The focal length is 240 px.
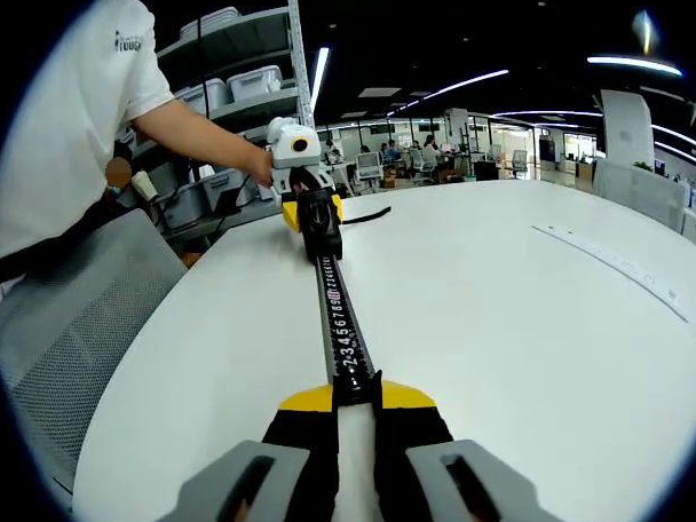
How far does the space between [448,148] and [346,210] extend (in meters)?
5.15

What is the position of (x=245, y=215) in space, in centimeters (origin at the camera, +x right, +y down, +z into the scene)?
(-49.5, -22.0, 108.4)

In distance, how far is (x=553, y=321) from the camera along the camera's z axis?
0.422 ft

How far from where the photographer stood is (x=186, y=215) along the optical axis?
122.0 cm

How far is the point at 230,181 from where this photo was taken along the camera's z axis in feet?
3.94

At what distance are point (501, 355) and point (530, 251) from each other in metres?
0.18

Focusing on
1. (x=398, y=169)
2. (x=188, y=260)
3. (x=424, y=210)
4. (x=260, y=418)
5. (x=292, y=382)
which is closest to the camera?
(x=260, y=418)

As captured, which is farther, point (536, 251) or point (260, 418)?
point (536, 251)

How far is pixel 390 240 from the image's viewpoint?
321mm

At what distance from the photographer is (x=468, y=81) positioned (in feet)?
11.38

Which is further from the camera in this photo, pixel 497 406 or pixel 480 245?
pixel 480 245

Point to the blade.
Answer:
(340,329)

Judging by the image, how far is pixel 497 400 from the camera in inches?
3.72

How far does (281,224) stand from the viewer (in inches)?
20.55

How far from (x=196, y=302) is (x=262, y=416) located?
19.9cm

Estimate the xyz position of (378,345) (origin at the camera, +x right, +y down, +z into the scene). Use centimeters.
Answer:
(2.0, 5.6, 15.4)

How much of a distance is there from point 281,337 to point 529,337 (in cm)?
18.4

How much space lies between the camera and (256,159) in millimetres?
390
